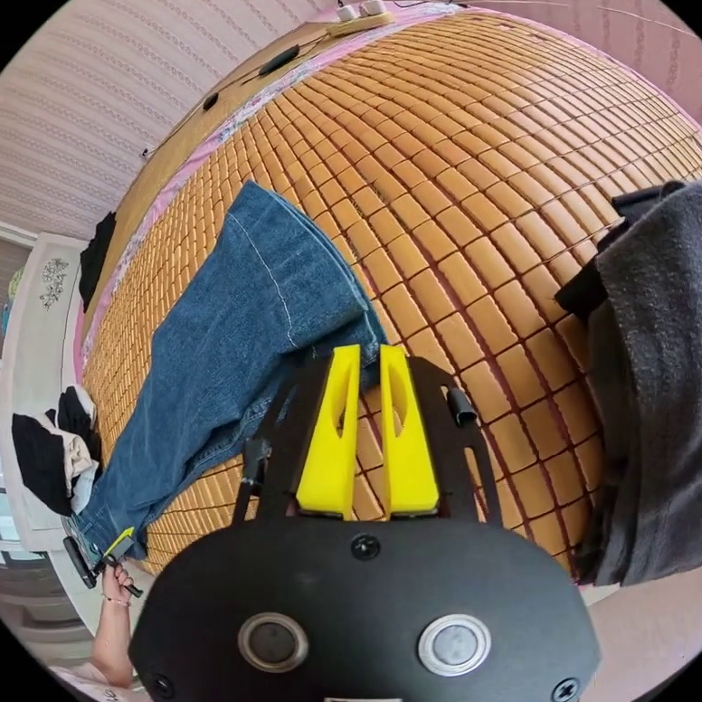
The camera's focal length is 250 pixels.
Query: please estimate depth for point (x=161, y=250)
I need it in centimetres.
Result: About 43.3 cm.
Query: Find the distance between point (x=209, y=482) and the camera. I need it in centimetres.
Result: Its depth is about 26.0 cm.
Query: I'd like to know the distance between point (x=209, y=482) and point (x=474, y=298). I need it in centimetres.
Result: Close to 33.9 cm.
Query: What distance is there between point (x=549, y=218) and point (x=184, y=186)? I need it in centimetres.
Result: approx 69.9 cm
